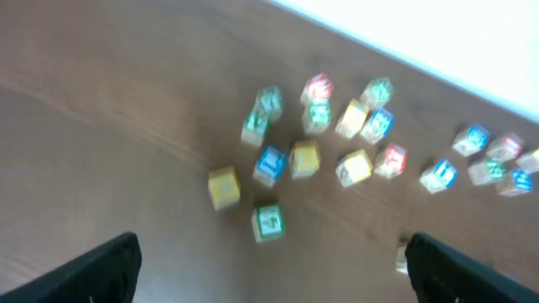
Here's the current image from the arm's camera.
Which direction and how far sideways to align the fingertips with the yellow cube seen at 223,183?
5.6 centimeters left
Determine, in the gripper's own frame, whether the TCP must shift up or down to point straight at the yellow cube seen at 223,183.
Down
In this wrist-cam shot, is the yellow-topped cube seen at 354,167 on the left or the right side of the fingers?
Right
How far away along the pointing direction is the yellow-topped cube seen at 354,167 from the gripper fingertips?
24.9 centimeters
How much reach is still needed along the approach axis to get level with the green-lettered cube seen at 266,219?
17.7 centimeters
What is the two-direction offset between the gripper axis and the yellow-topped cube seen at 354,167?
11.1 centimeters right; 10.7 centimeters down
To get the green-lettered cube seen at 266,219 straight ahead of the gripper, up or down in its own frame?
Down
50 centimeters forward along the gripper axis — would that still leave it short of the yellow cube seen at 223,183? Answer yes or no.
No
